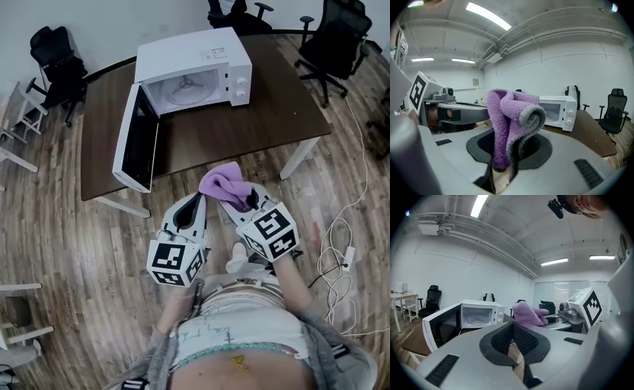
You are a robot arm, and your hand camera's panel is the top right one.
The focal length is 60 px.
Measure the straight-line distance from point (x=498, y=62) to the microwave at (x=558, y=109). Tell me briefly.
My estimate is 384cm.
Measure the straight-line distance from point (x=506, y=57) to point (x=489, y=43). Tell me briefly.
My estimate is 115cm.
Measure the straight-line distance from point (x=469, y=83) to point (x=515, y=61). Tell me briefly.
My estimate is 355cm.
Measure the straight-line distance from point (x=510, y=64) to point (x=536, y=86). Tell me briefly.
My estimate is 170cm.
